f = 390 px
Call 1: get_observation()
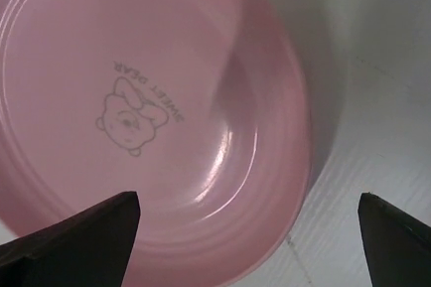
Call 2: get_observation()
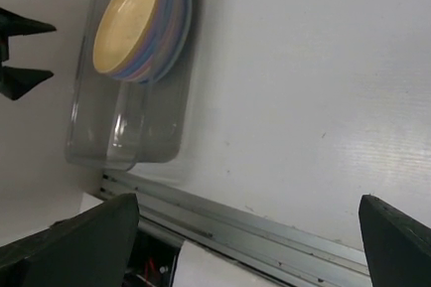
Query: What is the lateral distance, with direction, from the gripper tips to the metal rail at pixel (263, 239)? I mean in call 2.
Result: Best guess: 0.7 centimeters right.
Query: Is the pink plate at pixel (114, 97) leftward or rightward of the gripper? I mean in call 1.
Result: It's left for the pink plate at pixel (114, 97).
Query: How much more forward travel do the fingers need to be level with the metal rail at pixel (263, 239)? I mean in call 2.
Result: Estimated 14.3 centimeters.
